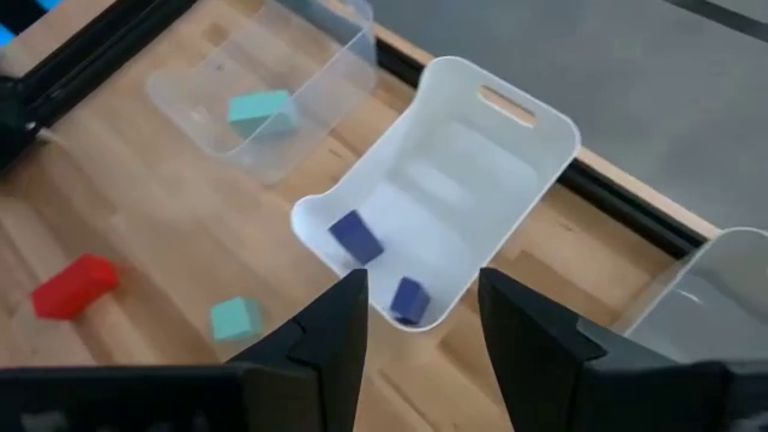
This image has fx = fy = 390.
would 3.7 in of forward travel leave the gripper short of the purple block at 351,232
yes

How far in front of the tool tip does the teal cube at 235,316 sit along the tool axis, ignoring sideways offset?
about 18 cm

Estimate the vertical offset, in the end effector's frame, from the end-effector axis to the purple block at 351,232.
down 5 cm

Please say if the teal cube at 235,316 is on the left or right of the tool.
left

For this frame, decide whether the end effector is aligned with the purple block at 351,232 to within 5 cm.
no

